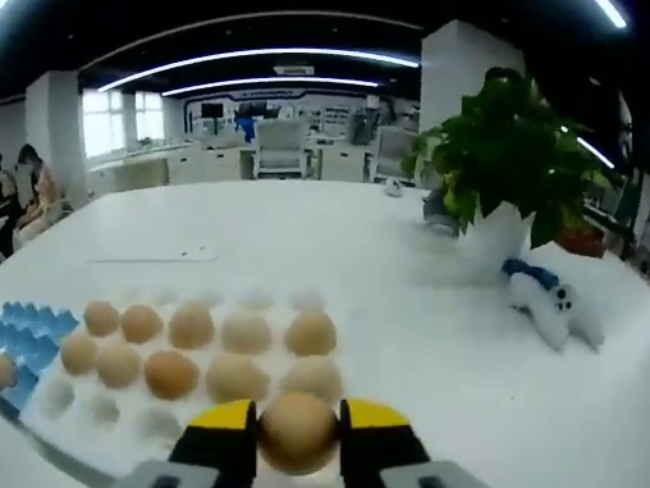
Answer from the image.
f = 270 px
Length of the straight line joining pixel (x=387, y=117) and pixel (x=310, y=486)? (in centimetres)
729.7
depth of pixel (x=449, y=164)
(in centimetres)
38.6
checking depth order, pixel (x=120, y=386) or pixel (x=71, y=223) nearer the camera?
pixel (x=120, y=386)
